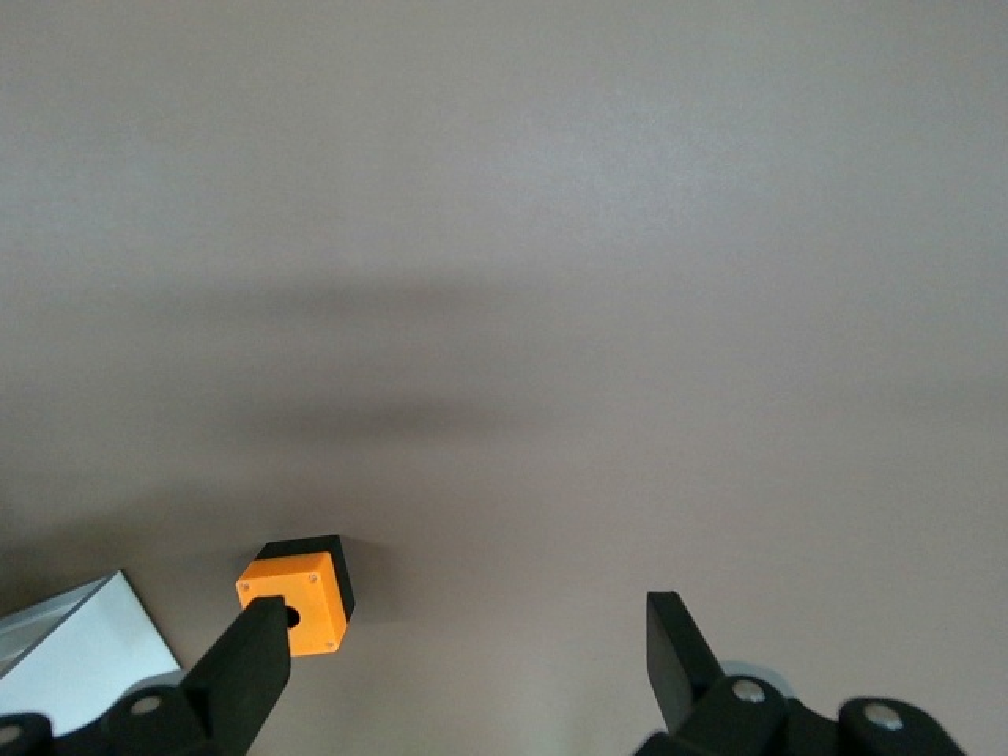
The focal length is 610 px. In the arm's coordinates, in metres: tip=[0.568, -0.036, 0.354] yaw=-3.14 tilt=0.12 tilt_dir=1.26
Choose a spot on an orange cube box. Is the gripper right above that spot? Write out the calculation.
Orange cube box: pixel (296, 596)
Spot straight below the gripper: (506, 353)
Error right in the image ≈ -0.173 m
Error up in the image ≈ -0.191 m
Image right, in the arm's axes = (cos(yaw), sin(yaw)) = (cos(-3.14), sin(-3.14)) = (-1.000, -0.002)
Image up, in the arm's axes = (-sin(yaw), cos(yaw)) = (0.002, -1.000)
Move = error right × image right + error up × image up = -0.173 × (-1.000, -0.002) + (-0.191) × (0.002, -1.000) = (0.173, 0.191) m
Goal = tip + move = (0.568, -0.036) + (0.173, 0.191) = (0.741, 0.155) m
Length of the move = √(0.173² + 0.191²) = 0.258 m
Lined up (within 0.02 m)? 0.258 ≥ 0.02, so no
